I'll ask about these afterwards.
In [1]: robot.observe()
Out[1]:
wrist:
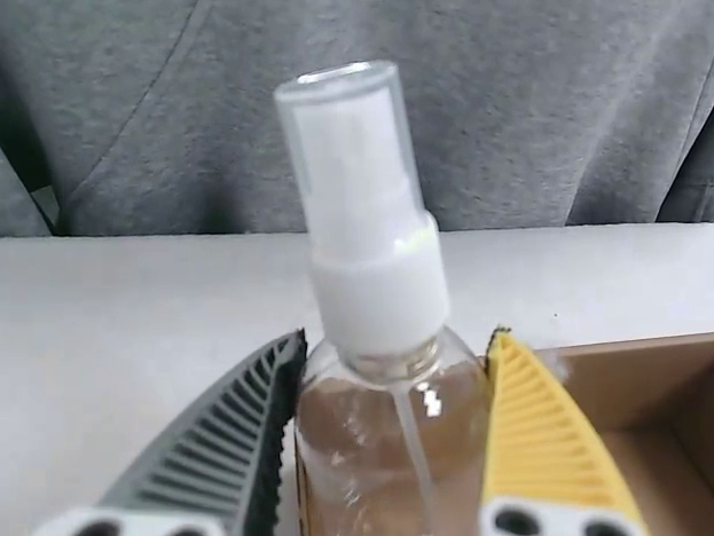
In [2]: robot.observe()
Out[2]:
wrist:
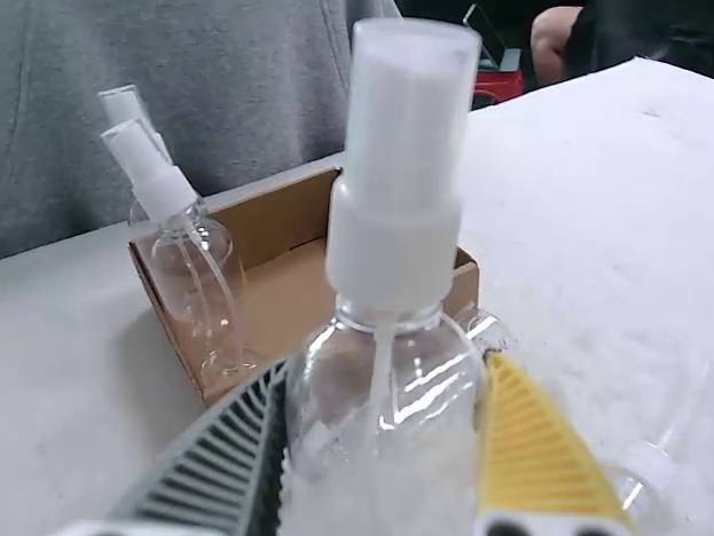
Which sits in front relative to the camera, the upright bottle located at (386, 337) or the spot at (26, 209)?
the upright bottle located at (386, 337)

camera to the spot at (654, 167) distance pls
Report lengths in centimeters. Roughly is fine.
~48 cm

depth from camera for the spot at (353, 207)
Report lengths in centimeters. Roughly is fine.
~9 cm

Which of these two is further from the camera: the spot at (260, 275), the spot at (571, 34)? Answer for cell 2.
the spot at (571, 34)

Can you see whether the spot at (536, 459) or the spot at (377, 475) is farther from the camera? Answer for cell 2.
the spot at (377, 475)

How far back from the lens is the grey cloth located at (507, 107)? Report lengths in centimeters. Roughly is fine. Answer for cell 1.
~32 cm

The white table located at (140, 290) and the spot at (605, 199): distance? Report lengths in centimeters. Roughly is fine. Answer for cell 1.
~32 cm

